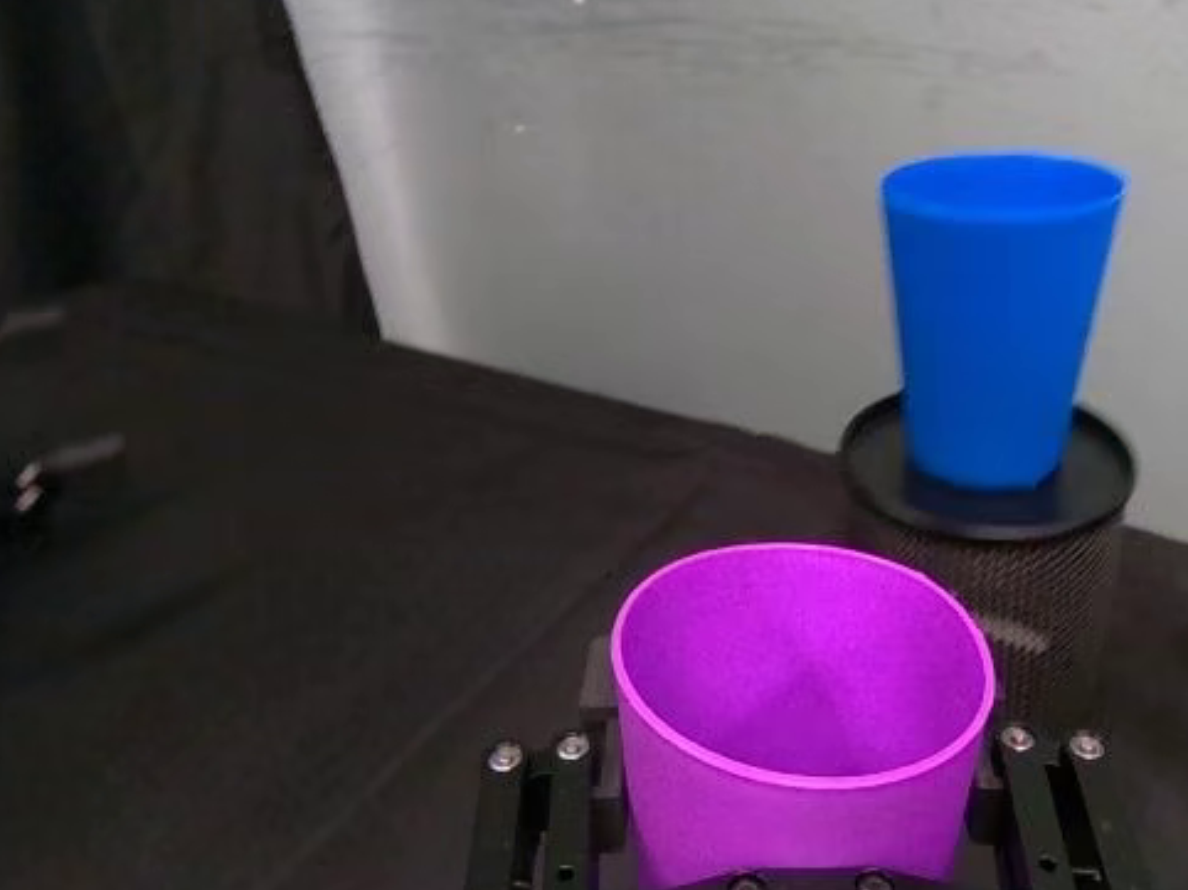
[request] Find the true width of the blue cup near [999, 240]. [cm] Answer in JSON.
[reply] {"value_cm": 4.9}
